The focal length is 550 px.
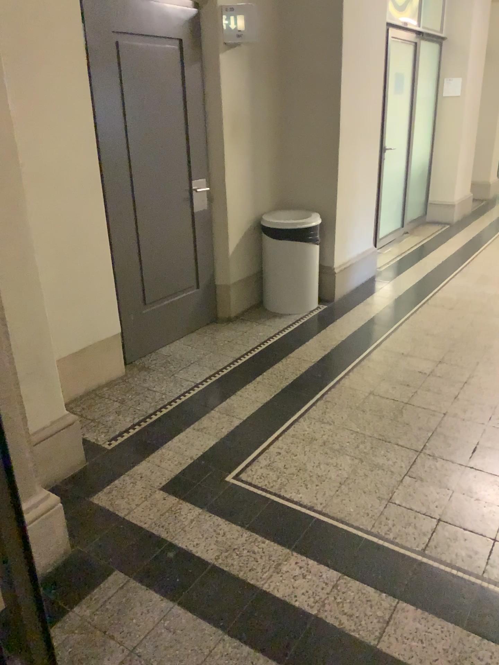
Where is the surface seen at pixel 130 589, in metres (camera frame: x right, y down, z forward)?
(-0.39, 0.88, 1.84)

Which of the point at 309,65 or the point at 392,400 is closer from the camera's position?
the point at 392,400

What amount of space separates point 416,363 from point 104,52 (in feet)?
8.14

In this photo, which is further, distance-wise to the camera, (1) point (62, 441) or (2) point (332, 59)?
(2) point (332, 59)

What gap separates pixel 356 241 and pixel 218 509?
126 inches

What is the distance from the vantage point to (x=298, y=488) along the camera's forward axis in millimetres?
2314

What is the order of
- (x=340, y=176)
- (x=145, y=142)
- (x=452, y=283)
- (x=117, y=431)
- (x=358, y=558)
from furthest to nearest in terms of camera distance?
(x=452, y=283)
(x=340, y=176)
(x=145, y=142)
(x=117, y=431)
(x=358, y=558)

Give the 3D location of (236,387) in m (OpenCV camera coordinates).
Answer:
(-0.07, 0.36, 3.17)

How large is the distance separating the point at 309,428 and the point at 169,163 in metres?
1.88

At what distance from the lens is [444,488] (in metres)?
2.27

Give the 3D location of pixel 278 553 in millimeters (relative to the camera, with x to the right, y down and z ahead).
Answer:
(106, 814, 1966)

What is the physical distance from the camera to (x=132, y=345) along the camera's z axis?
3461 mm

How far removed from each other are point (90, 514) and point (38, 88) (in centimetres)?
189

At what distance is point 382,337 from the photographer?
3766 mm

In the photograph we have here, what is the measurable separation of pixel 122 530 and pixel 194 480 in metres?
0.39

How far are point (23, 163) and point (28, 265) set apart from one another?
24.3 inches

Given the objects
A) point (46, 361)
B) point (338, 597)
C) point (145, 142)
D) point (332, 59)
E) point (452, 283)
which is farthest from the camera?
point (452, 283)

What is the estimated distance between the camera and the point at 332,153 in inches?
164

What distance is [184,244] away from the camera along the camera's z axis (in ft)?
12.3

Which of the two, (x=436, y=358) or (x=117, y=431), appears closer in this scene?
(x=117, y=431)

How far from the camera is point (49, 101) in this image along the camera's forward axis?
2590mm

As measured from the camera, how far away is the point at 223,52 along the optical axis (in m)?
3.62

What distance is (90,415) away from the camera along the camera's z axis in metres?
2.91
